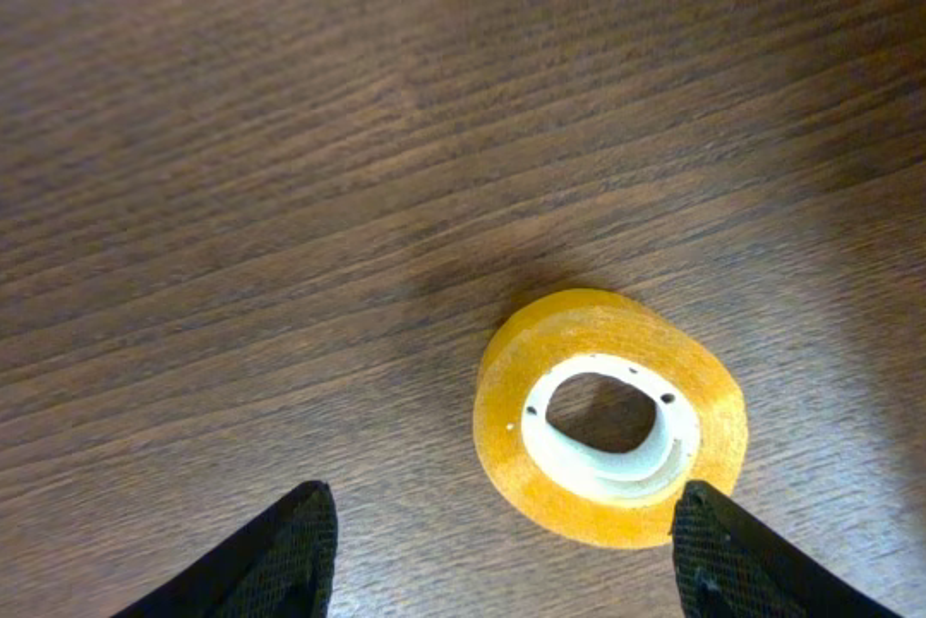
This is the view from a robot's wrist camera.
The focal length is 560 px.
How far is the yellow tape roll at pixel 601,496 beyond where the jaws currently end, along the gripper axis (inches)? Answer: About 0.7 in.
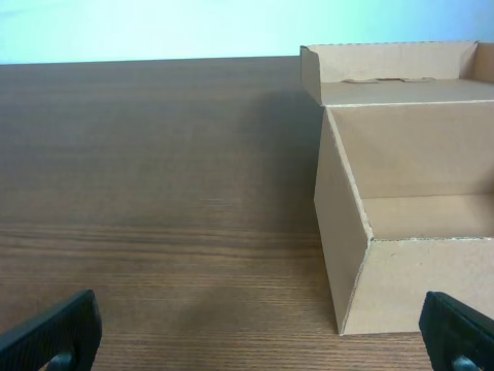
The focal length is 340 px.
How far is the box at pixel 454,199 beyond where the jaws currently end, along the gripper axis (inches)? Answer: About 8.5 in.
